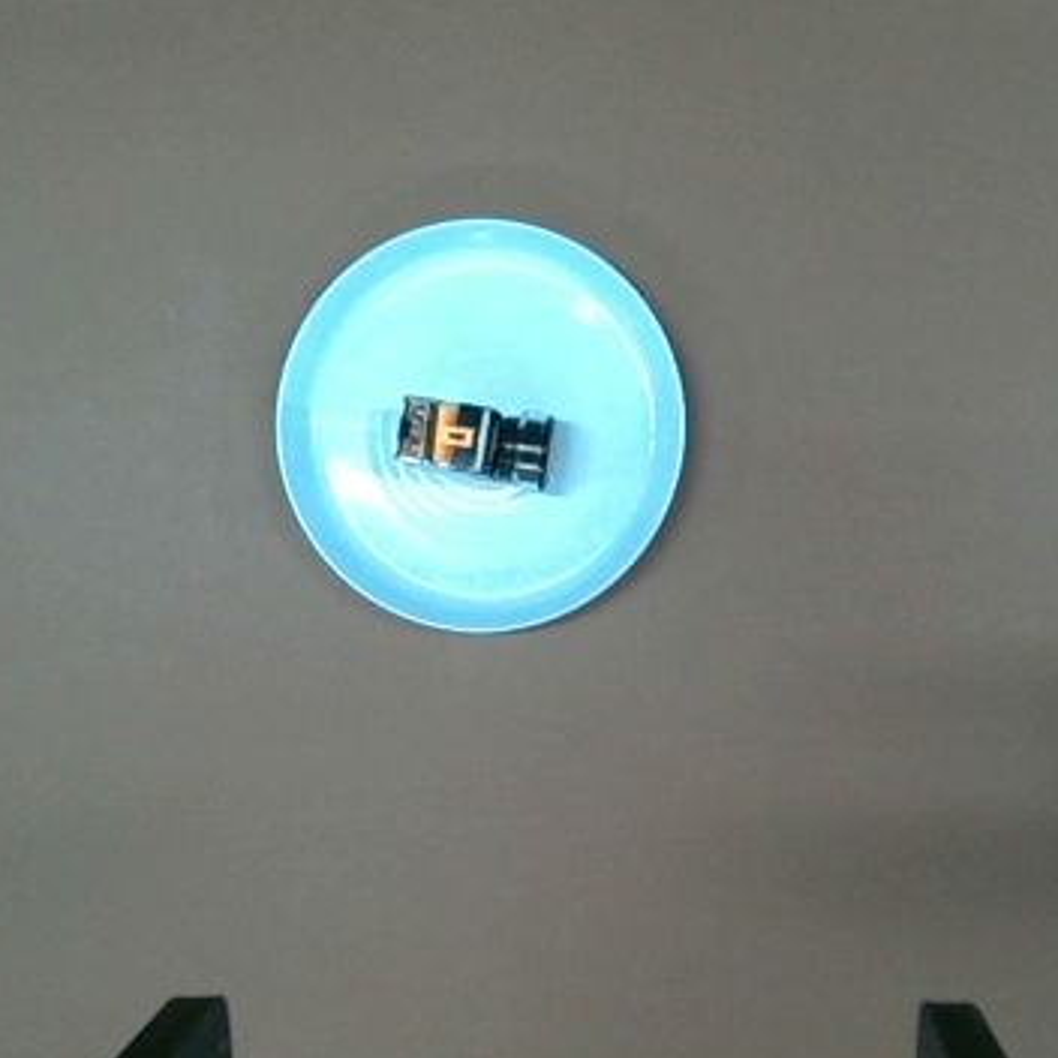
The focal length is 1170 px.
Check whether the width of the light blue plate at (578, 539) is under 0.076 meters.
No.
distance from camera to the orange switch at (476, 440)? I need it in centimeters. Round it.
Maybe 51 centimeters.
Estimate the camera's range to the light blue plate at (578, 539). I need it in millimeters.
Depth: 540 millimeters.
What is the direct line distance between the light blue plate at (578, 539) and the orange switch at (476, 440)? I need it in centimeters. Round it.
Roughly 7 centimeters.
